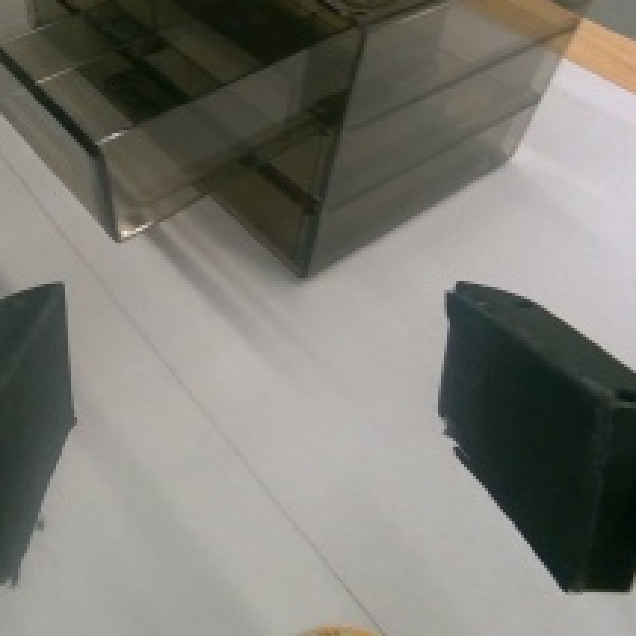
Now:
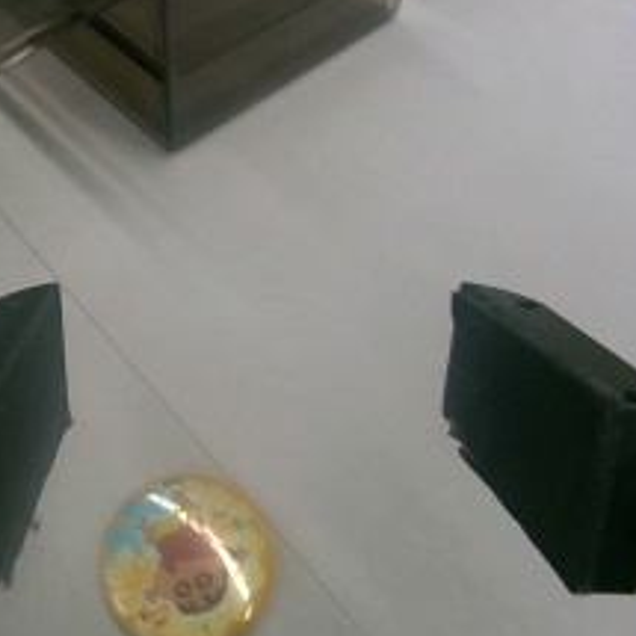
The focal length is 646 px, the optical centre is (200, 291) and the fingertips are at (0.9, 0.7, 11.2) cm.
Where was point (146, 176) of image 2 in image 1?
[277, 300]
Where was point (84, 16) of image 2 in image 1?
[256, 162]
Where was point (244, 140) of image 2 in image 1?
[368, 270]
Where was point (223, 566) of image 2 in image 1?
out of view
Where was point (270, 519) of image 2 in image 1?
out of view
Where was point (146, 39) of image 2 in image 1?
[306, 179]
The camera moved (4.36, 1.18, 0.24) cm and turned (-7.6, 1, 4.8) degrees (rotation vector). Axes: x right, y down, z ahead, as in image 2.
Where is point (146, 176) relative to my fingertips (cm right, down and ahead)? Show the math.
In image 1: (277, 300)
Lens distortion: small
With the camera's turn undone = (277, 300) rotated by (7.6, -1, -4.8) degrees = (263, 208)
Parallax in x = 263 - 146 = 117 px
Pixels from centre = 263 - 200 = 63 px
Depth = (focal length · move right - pixels from centre · move ahead) / parallax = (646 · 4.36 - 63 · 0.24) / 117 = (2816.56 - 15.12) / 117 = 2801.44 / 117 = 23.9 cm
Right of the camera = (x - centre x) · depth / focal length = (146 - 200) · 23.9 / 646 = -2.0 cm
Down from the camera = (y - centre y) · depth / focal length = (176 - 291) · 23.9 / 646 = -4.3 cm
Offset = (right, down, depth) - fingertips = (-2.0, -4.3, 23.9) - (0.9, 0.7, 11.2) = (-2.9, -5.0, 12.7) cm
Between the fingers? no
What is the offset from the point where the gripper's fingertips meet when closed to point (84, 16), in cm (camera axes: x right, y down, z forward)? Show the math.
In image 1: (256, 162)
Lens distortion: small
With the camera's turn undone = (256, 162) rotated by (7.6, -1, -4.8) degrees = (231, 66)
Parallax in x = 231 - 84 = 147 px
Pixels from centre = 231 - 200 = 31 px
Depth = (focal length · move right - pixels from centre · move ahead) / parallax = (646 · 4.36 - 31 · 0.24) / 147 = (2816.56 - 7.44) / 147 = 2809.12 / 147 = 19.1 cm
Right of the camera = (x - centre x) · depth / focal length = (84 - 200) · 19.1 / 646 = -3.4 cm
Down from the camera = (y - centre y) · depth / focal length = (16 - 291) · 19.1 / 646 = -8.1 cm
Offset = (right, down, depth) - fingertips = (-3.4, -8.1, 19.1) - (0.9, 0.7, 11.2) = (-4.3, -8.8, 7.9) cm
Between the fingers? no
